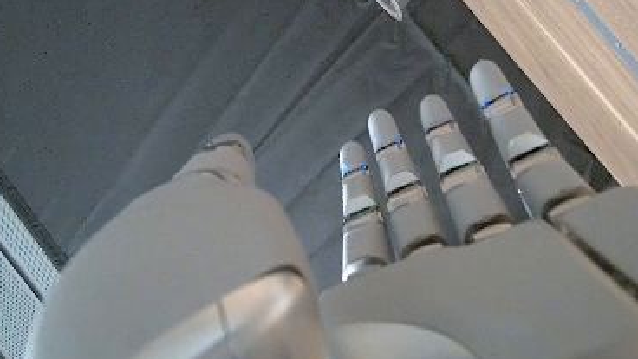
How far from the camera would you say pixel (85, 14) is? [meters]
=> 0.747 m
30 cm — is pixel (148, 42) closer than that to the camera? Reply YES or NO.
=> NO
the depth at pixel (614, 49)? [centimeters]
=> 29.2 cm
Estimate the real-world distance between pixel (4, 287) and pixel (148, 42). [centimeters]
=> 116.8 cm
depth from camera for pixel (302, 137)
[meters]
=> 0.647 m
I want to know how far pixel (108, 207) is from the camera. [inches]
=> 30.8 in
